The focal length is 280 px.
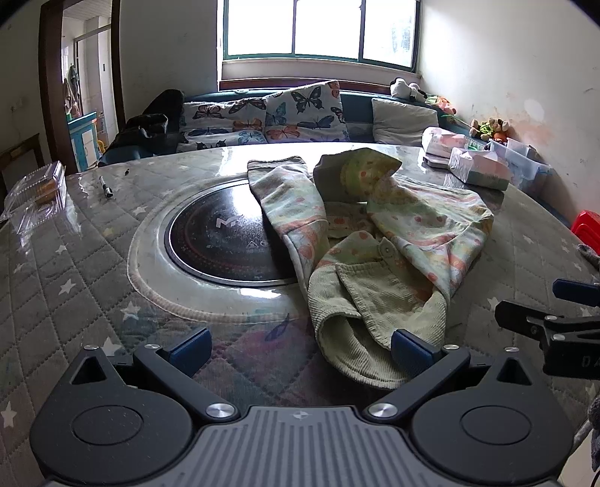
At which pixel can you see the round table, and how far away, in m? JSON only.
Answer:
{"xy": [75, 262], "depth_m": 0.254}

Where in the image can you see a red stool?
(586,224)

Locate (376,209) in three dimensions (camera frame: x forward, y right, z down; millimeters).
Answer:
(315, 87, -62)

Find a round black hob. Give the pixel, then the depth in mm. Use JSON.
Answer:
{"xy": [221, 240], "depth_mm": 301}

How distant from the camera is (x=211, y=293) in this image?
0.23m

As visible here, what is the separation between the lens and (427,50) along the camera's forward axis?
6.930ft

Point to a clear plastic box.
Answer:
(37, 194)

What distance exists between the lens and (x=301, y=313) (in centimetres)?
21.8

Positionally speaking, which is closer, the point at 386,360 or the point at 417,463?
the point at 417,463

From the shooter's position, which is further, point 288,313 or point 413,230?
point 413,230

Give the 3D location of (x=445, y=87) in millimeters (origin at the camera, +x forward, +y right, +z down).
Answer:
(2080, 1414, -1734)

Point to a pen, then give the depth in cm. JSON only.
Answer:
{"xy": [105, 187], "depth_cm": 39.6}

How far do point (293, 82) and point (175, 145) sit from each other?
124.4cm

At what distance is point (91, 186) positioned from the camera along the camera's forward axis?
434 millimetres

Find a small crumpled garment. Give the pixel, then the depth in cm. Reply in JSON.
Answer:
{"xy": [375, 240], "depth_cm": 26.2}

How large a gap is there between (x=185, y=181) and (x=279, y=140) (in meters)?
1.50

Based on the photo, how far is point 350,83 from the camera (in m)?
2.14

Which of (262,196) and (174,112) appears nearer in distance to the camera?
(262,196)

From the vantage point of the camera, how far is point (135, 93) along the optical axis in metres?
1.56

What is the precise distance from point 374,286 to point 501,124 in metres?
2.22

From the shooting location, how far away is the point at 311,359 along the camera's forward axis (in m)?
0.19

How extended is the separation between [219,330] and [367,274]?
0.13 m

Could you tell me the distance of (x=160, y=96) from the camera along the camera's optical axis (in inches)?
58.23
